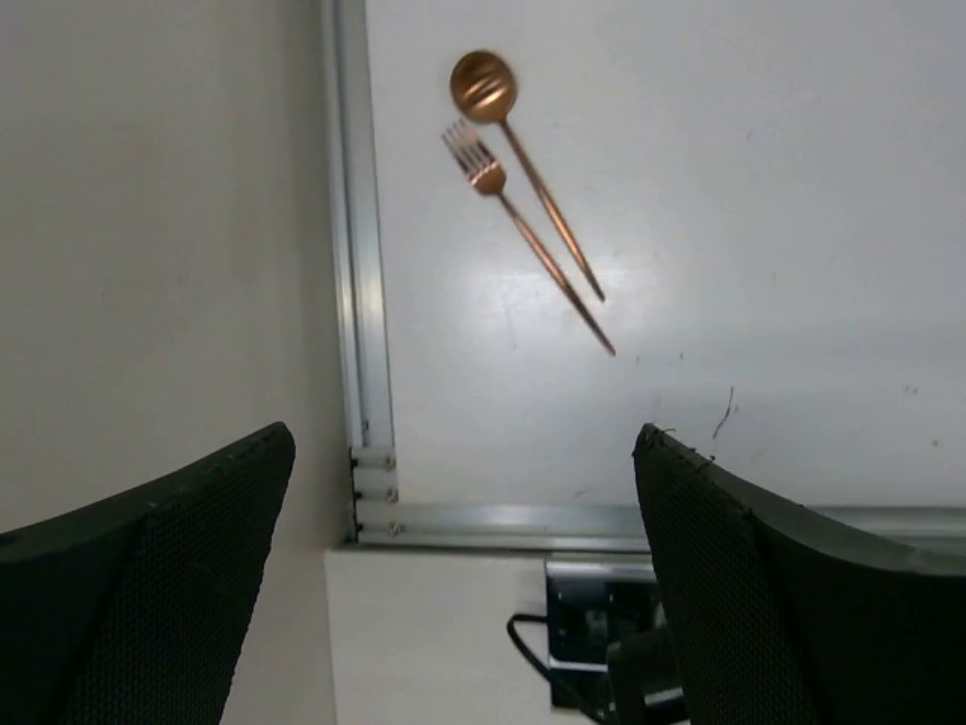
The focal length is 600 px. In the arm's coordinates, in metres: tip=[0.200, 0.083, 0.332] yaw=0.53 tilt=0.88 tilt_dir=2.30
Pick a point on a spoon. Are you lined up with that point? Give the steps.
Spoon: at (486, 86)
Spot straight below the gripper: (575, 377)
Error right in the image ≈ -0.065 m
Error up in the image ≈ 0.221 m
Image right, in the arm's axes = (cos(yaw), sin(yaw)) = (cos(0.53), sin(0.53)) = (0.863, 0.506)
Image up, in the arm's axes = (-sin(yaw), cos(yaw)) = (-0.506, 0.863)
Move = error right × image right + error up × image up = -0.065 × (0.863, 0.506) + 0.221 × (-0.506, 0.863) = (-0.168, 0.158) m
Goal = tip + move = (0.200, 0.083) + (-0.168, 0.158) = (0.032, 0.241) m
Distance to move = √((-0.168)² + 0.158²) = 0.231 m
Lined up (within 0.02 m)? 0.231 ≥ 0.02, so no
